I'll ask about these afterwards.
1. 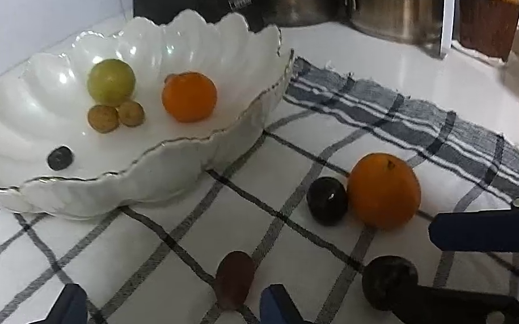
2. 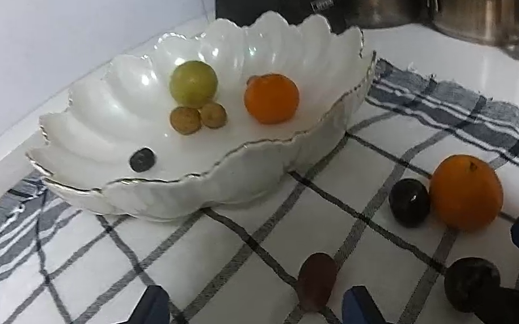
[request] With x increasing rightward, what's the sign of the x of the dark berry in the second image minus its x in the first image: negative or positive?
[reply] positive
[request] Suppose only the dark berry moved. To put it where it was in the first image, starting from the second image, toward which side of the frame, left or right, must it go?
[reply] left
